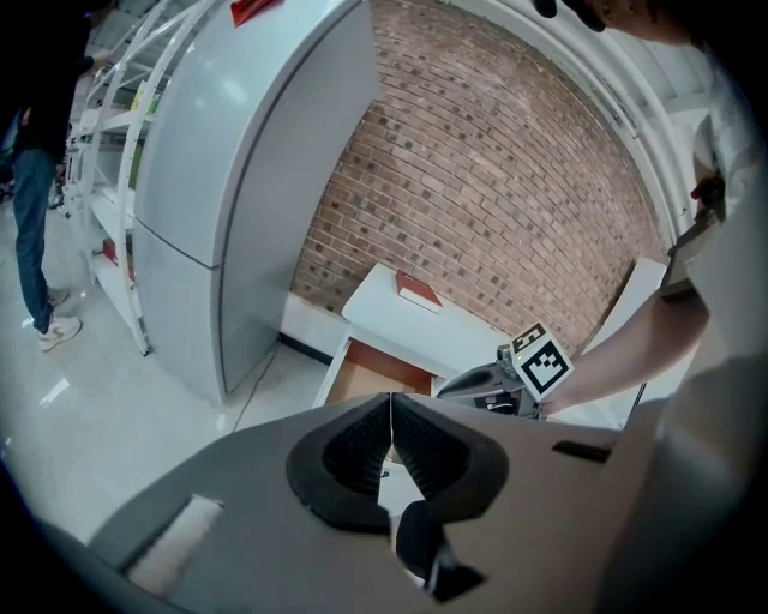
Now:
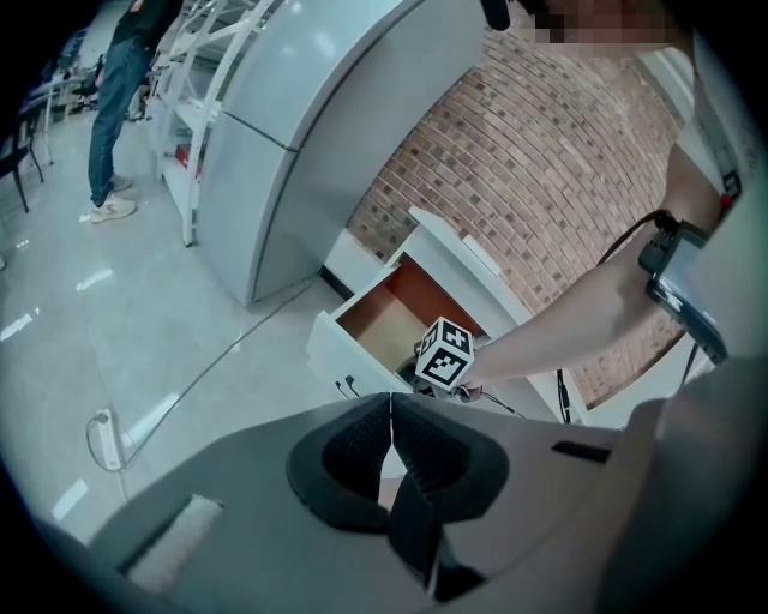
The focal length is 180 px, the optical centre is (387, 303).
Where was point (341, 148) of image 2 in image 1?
[262, 237]
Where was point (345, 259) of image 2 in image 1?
[298, 321]
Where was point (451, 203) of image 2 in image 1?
[381, 246]
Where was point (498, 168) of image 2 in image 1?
[416, 201]
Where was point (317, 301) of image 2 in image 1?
[286, 368]
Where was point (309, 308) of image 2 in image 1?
[281, 380]
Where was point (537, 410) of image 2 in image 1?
hidden
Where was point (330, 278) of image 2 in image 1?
[290, 342]
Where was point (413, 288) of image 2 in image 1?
[369, 355]
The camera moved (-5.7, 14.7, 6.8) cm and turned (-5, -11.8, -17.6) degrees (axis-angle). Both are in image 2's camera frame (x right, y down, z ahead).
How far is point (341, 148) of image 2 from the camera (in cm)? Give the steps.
Same point in image 1: (262, 237)
Lens distortion: too large to triangulate
Estimated depth ≈ 46.6 cm
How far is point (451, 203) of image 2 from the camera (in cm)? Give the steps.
Same point in image 1: (381, 246)
Lens distortion: too large to triangulate
Estimated depth ≈ 77.4 cm
